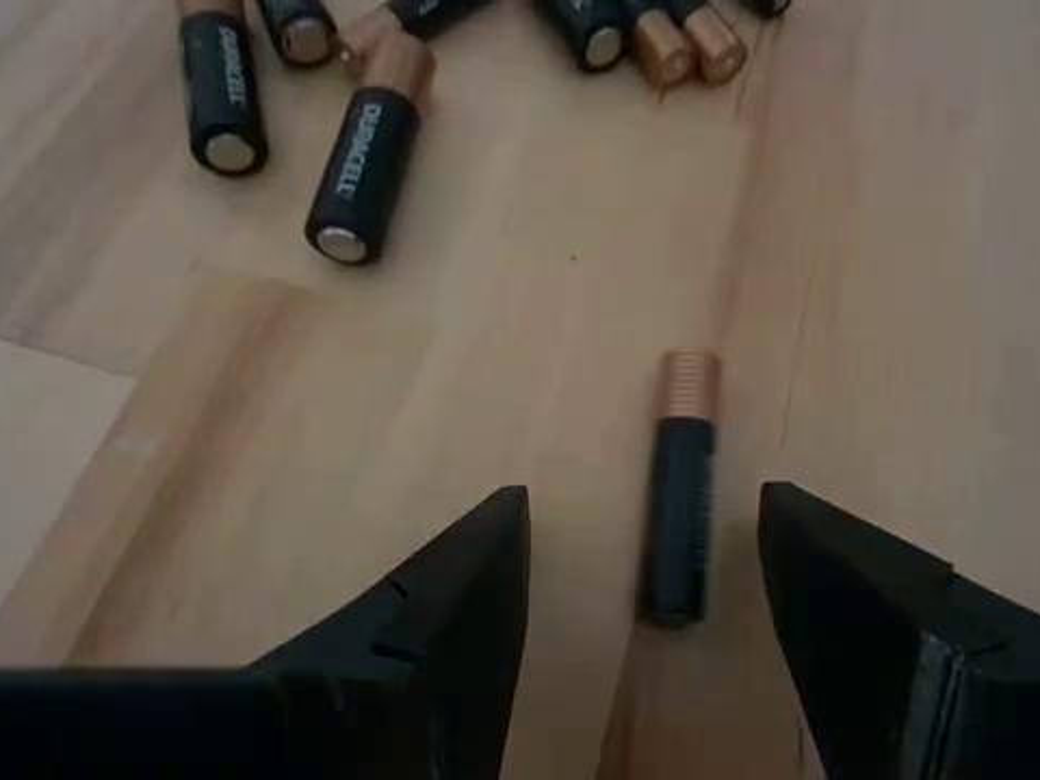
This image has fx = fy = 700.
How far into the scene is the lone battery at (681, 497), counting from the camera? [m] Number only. 0.108
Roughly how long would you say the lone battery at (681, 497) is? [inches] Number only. 1.8
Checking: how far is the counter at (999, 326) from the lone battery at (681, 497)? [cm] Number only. 7.3
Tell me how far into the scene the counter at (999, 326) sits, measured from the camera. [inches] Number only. 5.1
